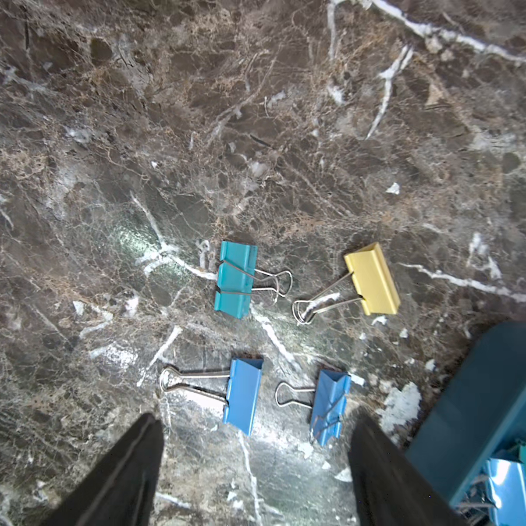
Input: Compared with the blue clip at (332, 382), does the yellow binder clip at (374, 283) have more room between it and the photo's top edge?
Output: no
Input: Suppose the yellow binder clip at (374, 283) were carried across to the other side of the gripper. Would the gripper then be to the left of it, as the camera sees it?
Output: no
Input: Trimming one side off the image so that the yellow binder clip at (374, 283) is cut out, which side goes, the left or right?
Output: right
